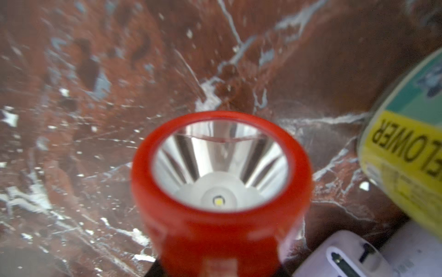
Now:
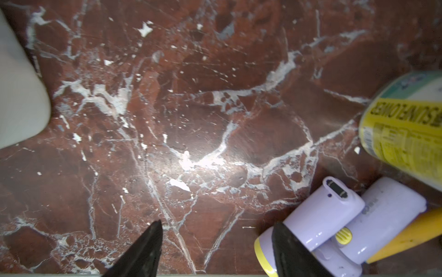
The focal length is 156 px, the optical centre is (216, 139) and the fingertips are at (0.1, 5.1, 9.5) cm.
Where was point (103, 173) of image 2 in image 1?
[70, 260]
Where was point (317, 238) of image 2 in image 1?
out of view
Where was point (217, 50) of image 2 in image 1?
[103, 115]
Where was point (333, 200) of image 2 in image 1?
out of view
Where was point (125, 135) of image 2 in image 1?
[66, 226]
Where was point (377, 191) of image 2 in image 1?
[411, 249]
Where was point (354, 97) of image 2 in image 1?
[338, 118]
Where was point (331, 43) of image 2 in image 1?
[266, 45]
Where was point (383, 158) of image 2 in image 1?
[410, 213]
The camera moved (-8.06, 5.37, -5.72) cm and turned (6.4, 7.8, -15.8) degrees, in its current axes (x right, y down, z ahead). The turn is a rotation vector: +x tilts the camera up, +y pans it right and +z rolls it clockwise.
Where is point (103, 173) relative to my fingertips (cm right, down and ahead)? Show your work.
In image 1: (70, 260)
Lens distortion: small
Corrected for the turn = (70, 260) rotated by (-6.4, -7.8, 15.8) degrees = (-35, 254)
Disparity in x = -35 - 103 = -138 px
Pixels from centre = -35 - 216 = -251 px
Depth = (focal length * move right - pixels from centre * move ahead) / disparity = (156 * (-8.06) - (-251) * (-5.72)) / (-138) = (-1257.36 - 1435.72) / (-138) = -2693.08 / (-138) = 19.5 cm
Right of the camera: about -14.0 cm
Down from the camera: about 4.1 cm
From the fingertips = (right, down, depth) - fingertips = (-14.0, 4.1, 19.5) - (0.1, 5.1, 9.5) = (-14.1, -1.0, 10.0) cm
Is that point where the fingertips would close? no
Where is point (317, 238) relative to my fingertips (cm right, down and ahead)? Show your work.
In image 1: out of view, so can't triangulate
Depth by eye: about 15.8 cm
Right of the camera: about 10.3 cm
Down from the camera: about 9.4 cm
From the fingertips = (right, down, depth) - fingertips = (10.3, 9.4, 15.8) - (0.1, 5.1, 9.5) = (10.2, 4.3, 6.3) cm
Is that point where the fingertips would close? no
